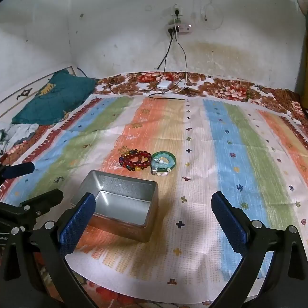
Which has the larger depth value, the striped cloth located at (239, 154) or the teal pillow located at (54, 102)?
The teal pillow.
closer one? the white adapter located at (164, 85) / the empty silver tin box located at (120, 204)
The empty silver tin box.
How far does point (199, 208) sit from the white adapter located at (164, 85)?
34.2 inches.
Estimate how far the striped cloth located at (239, 154) lies from the empty silver tin box located at (120, 204) in the physical scene.
14.4 inches.
Taking 21 inches as the threshold, is point (82, 40) beyond it from the camera? True or false?
True.
How far is point (152, 135) from where the picture was taken?
19.3 inches.
